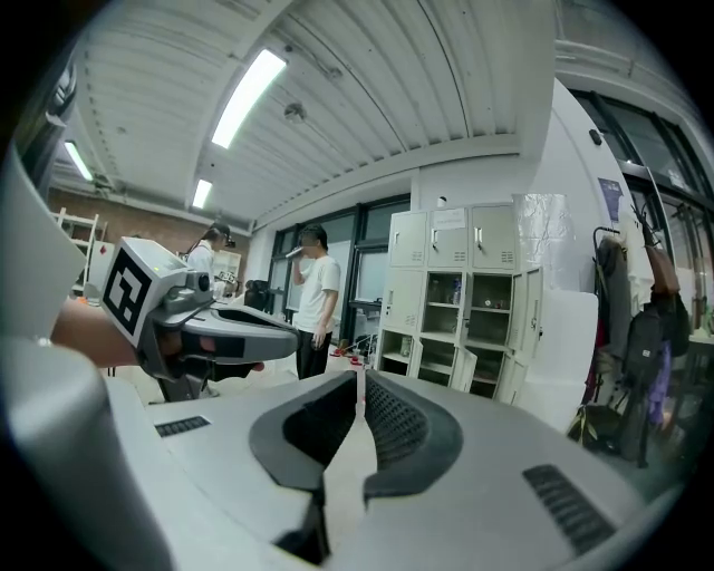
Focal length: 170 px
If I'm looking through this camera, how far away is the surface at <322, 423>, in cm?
7 cm
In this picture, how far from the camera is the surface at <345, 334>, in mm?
2414 mm
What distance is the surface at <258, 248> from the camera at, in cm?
415 cm
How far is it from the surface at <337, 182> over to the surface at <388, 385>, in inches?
115 in
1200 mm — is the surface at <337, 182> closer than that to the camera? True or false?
false
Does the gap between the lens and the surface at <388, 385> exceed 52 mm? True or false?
true
